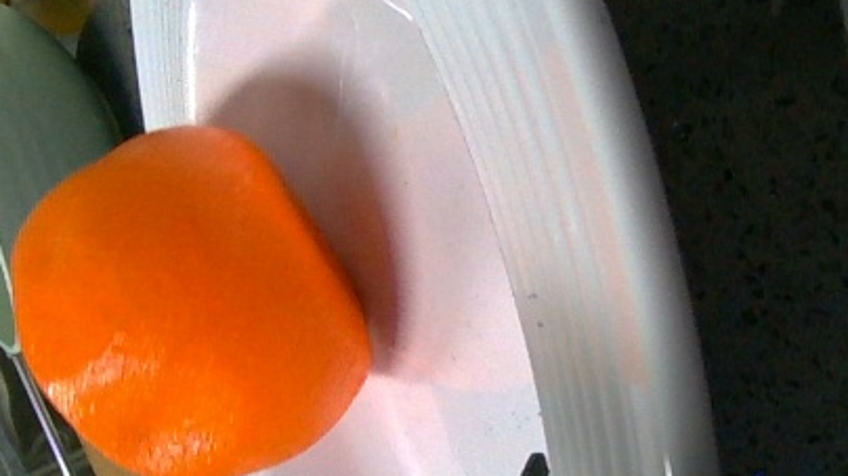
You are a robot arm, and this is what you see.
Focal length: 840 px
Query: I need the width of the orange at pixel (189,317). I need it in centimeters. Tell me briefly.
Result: Side to side, the width of the orange at pixel (189,317) is about 5.4 cm.
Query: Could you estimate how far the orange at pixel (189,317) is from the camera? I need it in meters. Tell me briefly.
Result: Seen from the camera, the orange at pixel (189,317) lies at a depth of 0.141 m.
